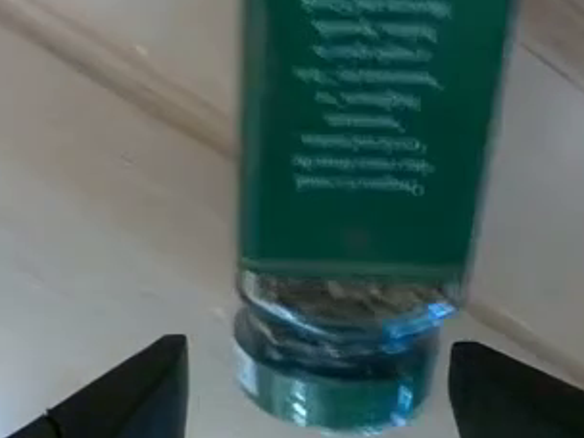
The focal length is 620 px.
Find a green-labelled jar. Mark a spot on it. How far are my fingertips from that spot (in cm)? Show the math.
Where the fingertips would meet: pixel (322, 364), depth ≈ 11.0 cm
Green-labelled jar: pixel (385, 133), depth ≈ 9.8 cm
Ahead = object depth − fingertip depth = 9.8 − 11.0 = -1.2 cm
Right of the fingertips ≈ 0.9 cm
Down from the fingertips ≈ -3.8 cm
Distance = √(ahead² + right² + down²) = √((-1.2)² + 0.9² + (-3.8)²) = 4.1 cm
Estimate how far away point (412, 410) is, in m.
0.125
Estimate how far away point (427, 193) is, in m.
0.102
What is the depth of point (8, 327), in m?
0.165
